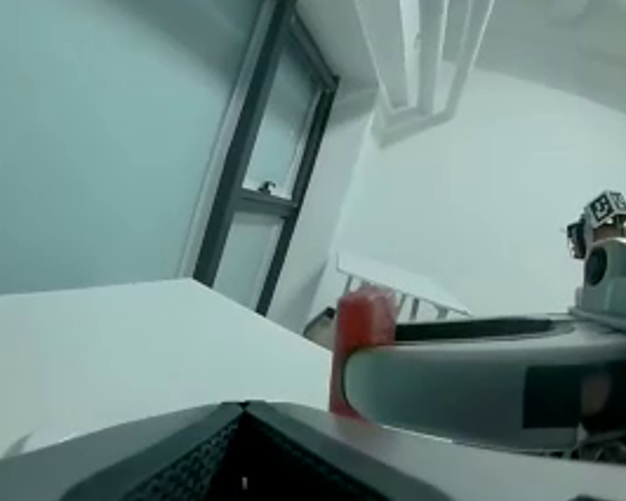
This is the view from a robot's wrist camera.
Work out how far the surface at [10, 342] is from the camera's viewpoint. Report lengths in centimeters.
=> 29.5 centimeters
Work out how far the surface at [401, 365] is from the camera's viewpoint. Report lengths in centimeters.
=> 10.7 centimeters
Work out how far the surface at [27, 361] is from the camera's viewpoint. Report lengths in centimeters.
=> 28.0 centimeters
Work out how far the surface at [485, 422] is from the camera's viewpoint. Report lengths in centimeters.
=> 9.4 centimeters
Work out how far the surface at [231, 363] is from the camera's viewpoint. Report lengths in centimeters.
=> 46.3 centimeters
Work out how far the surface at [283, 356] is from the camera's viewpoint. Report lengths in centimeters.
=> 54.8 centimeters
